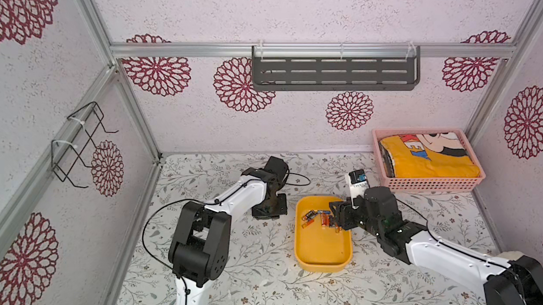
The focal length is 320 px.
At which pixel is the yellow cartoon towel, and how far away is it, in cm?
(445, 154), 114.2 cm
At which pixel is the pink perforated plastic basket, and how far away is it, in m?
(408, 160), 1.091 m
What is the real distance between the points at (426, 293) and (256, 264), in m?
0.485
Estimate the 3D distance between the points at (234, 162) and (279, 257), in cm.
43.9
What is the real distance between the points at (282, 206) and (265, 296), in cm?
25.5
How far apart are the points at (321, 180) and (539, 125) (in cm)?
66.1
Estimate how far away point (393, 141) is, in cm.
118.2
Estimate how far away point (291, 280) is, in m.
0.924
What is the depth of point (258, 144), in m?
1.262
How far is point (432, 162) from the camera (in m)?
1.104
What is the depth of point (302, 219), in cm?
104.4
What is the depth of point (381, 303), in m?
0.876
